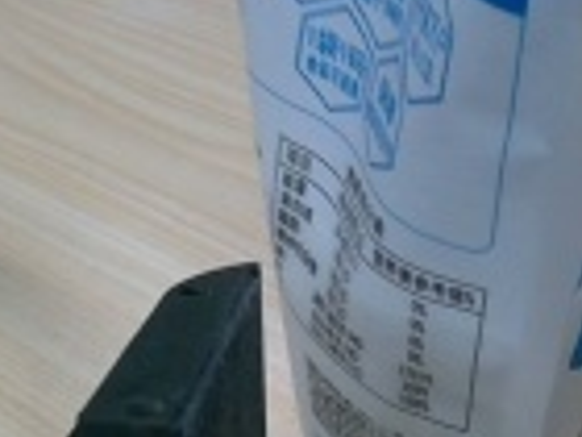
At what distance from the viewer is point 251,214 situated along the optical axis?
0.284 metres

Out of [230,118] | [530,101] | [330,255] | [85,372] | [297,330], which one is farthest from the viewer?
[230,118]

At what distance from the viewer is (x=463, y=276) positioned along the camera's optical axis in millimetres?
101

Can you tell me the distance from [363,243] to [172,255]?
0.182 m

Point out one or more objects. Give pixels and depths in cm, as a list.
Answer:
- pouch (459, 193): 8.5 cm

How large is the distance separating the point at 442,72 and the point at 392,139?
1.1 centimetres

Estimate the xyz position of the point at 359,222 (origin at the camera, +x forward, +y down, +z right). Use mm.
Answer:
(91, 0, 7)

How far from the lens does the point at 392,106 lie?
0.086 metres

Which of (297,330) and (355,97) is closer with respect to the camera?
(355,97)

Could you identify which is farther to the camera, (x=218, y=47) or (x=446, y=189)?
(x=218, y=47)

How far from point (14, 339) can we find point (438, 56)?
193mm

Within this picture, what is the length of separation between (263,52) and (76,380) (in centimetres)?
16.7

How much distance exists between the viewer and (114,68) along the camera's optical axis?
0.351 metres

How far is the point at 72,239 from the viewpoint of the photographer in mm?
282

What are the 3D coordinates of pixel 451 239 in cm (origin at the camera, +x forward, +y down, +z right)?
(9.4, 0.2, 1.7)

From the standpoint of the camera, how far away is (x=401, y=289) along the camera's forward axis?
10.6cm

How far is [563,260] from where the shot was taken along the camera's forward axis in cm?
7.8

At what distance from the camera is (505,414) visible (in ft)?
0.350
